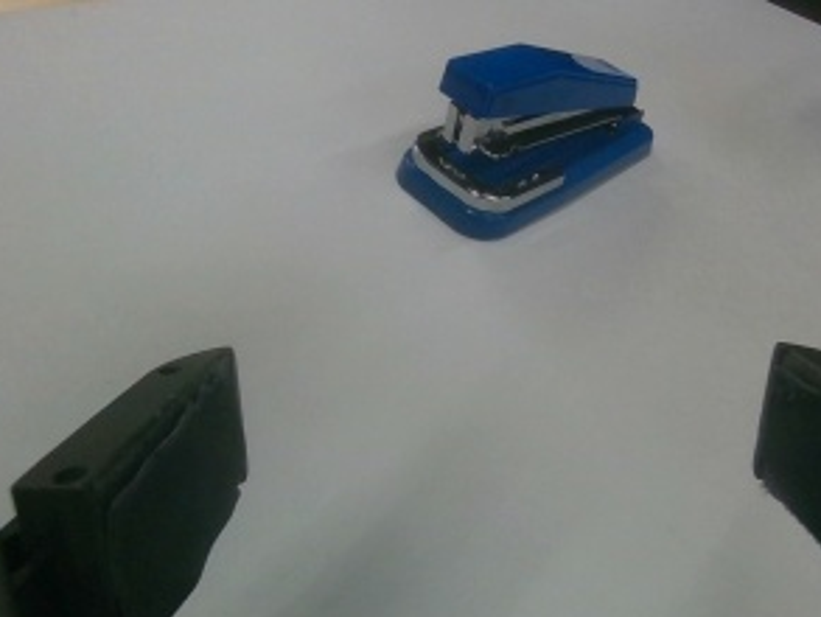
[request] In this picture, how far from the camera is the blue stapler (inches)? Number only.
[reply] 10.0
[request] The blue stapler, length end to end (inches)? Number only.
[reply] 4.2
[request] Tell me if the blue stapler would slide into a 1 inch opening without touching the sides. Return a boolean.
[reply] False
